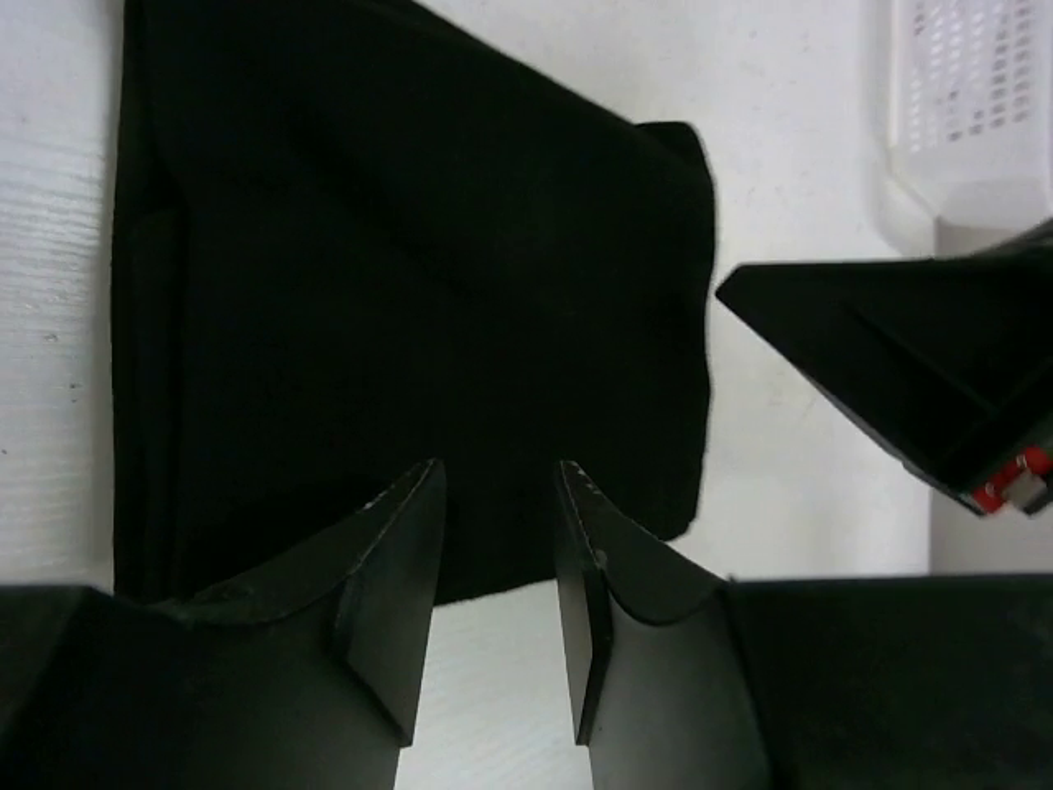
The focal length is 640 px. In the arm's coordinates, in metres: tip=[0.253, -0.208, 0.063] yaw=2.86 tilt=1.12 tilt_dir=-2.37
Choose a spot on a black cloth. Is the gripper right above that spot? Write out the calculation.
Black cloth: pixel (412, 297)
Where the gripper would land: (388, 466)
Gap right in the image ≈ 0.008 m
Gap up in the image ≈ 0.049 m
Image right, in the arm's axes = (cos(yaw), sin(yaw)) = (cos(2.86), sin(2.86)) = (-0.961, 0.278)
Image up, in the arm's axes = (-sin(yaw), cos(yaw)) = (-0.278, -0.961)
Move = gap right × image right + gap up × image up = 0.008 × (-0.961, 0.278) + 0.049 × (-0.278, -0.961) = (-0.021, -0.045) m
Goal = tip + move = (0.253, -0.208) + (-0.021, -0.045) = (0.232, -0.253) m
Distance to move = √((-0.021)² + (-0.045)²) = 0.050 m
Lined up (within 0.02 m)? 0.050 ≥ 0.02, so no
